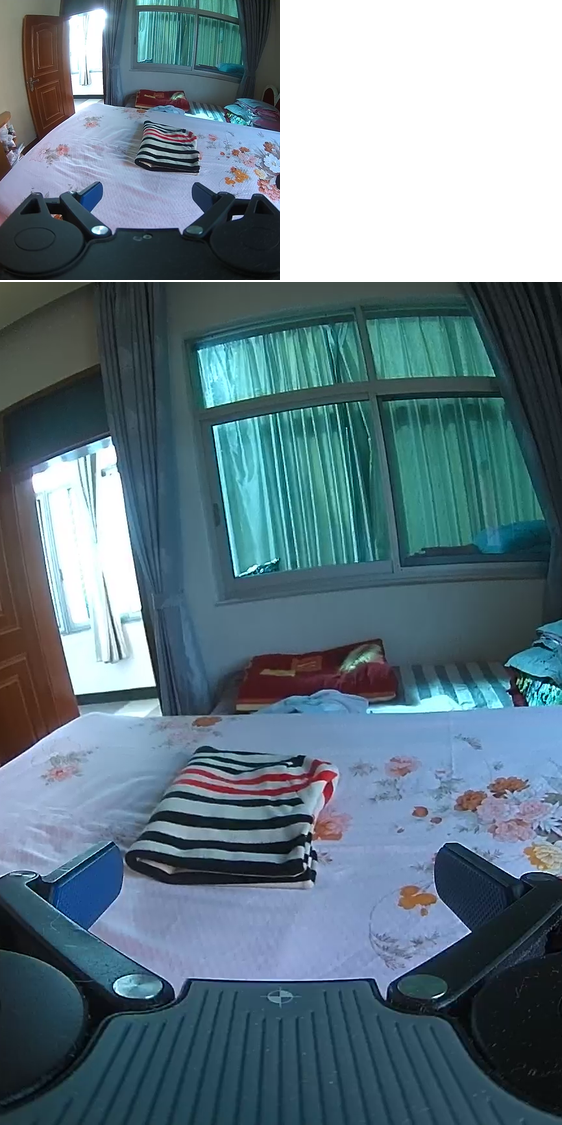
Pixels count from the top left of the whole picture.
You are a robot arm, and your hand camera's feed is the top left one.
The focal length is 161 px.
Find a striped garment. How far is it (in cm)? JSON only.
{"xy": [168, 147], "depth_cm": 57.9}
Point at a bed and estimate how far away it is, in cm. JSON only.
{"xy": [129, 193], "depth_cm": 44.7}
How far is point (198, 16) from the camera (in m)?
1.635
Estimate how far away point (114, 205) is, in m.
0.410
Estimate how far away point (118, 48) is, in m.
1.883
